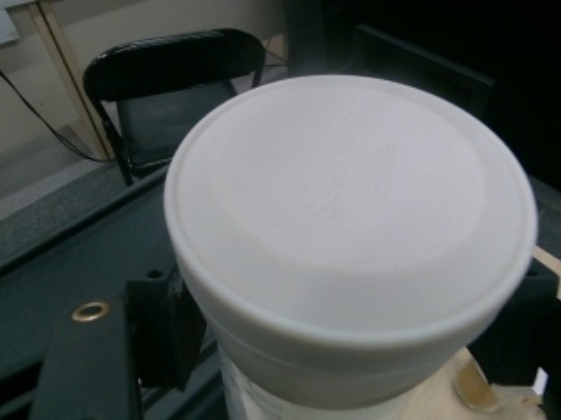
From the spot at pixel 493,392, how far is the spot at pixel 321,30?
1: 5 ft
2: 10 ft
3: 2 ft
1
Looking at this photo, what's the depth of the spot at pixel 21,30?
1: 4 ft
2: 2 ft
1
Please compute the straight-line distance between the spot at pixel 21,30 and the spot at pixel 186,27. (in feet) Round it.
2 ft.
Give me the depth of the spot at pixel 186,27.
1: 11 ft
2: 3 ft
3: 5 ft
3
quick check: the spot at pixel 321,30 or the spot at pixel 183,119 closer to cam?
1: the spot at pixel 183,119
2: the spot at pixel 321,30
1
